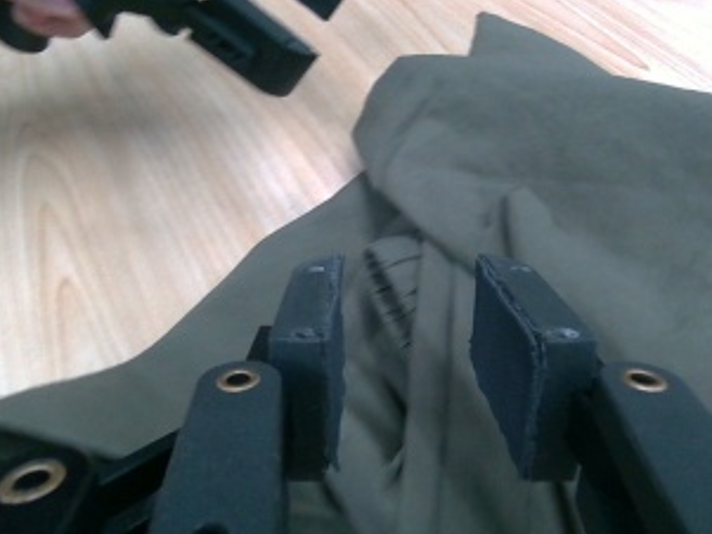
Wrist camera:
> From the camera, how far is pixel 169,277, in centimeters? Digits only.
21.6
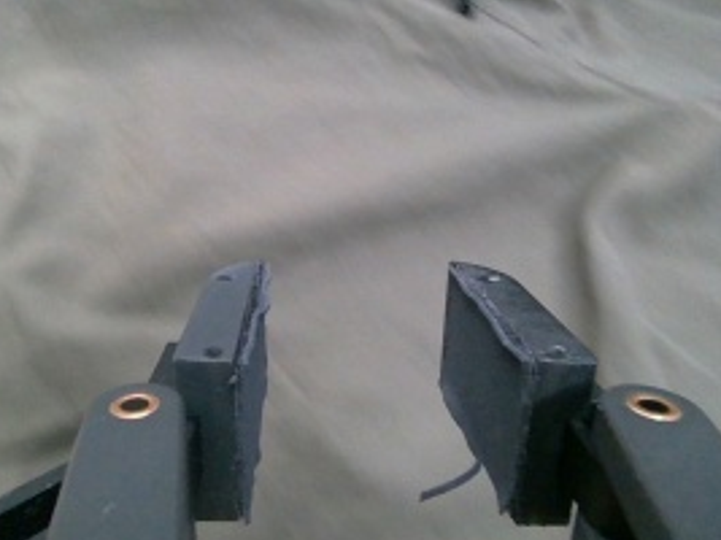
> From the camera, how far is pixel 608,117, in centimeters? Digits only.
25.8
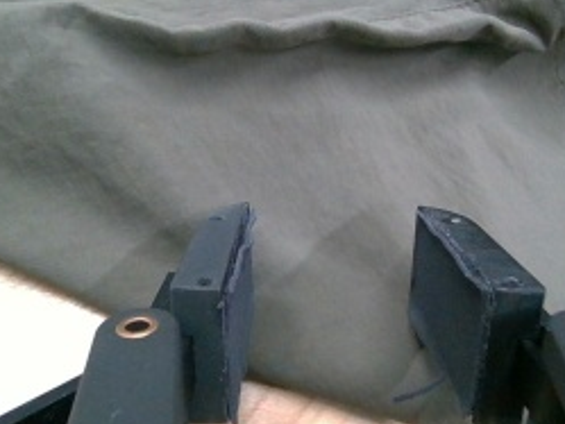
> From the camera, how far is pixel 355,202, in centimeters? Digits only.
14.8
